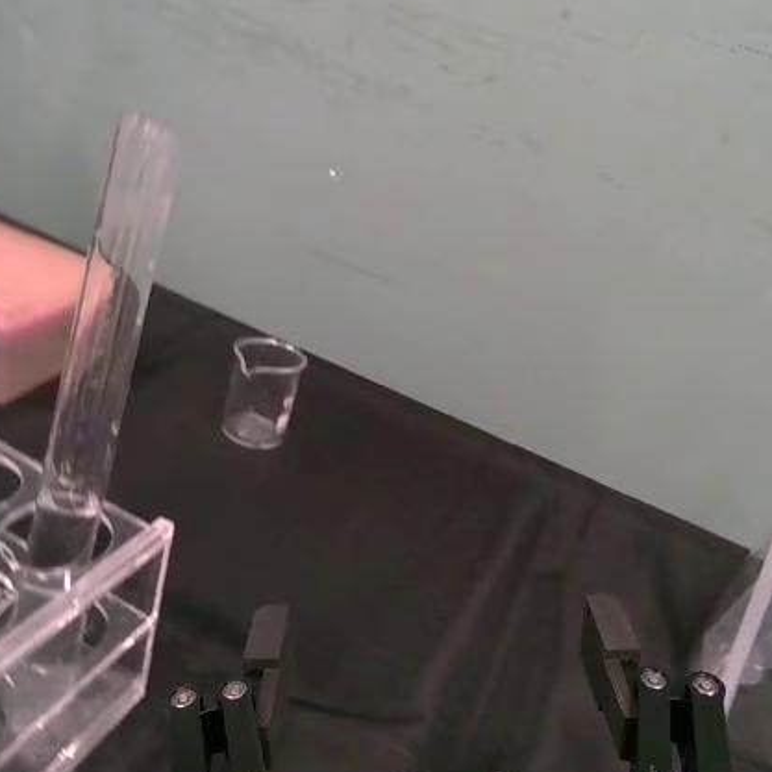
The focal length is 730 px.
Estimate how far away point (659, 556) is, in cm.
41.5
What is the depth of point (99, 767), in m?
0.23
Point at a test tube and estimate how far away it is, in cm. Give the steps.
Pixel: (139, 187)
Edge pixels: (54, 566), (153, 122)
Apparent span = √((153 - 54)² + (566 - 122)²) = 455 px
Physical span ≈ 13.1 cm
Depth = focal length × physical span / apparent span = 730 × 13.1 / 455 = 21.0 cm
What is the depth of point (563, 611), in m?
0.35
